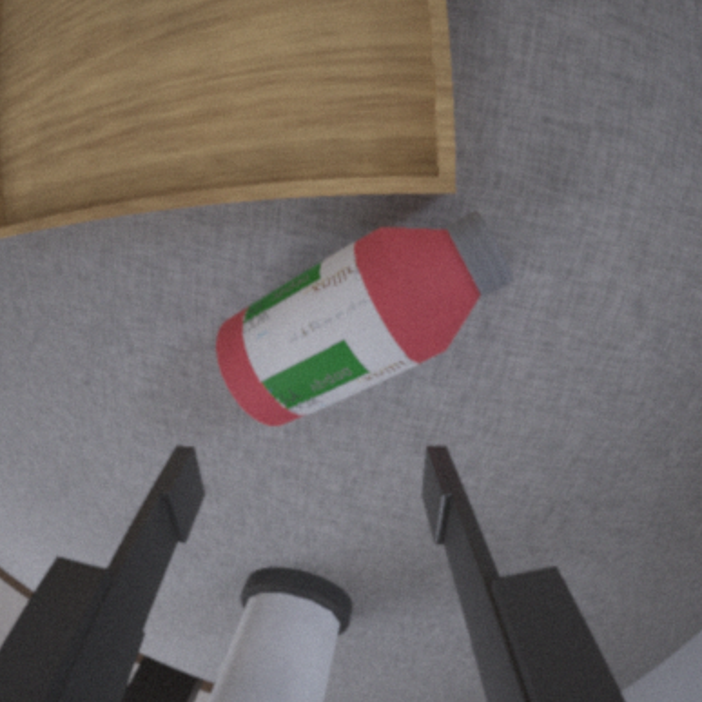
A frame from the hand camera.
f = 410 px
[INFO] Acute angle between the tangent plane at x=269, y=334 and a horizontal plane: 36 degrees
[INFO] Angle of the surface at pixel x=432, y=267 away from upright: 52 degrees
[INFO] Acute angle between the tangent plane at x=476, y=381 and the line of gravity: 90 degrees
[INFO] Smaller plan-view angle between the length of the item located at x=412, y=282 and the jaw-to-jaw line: 31 degrees
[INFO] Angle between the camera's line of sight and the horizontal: 64 degrees
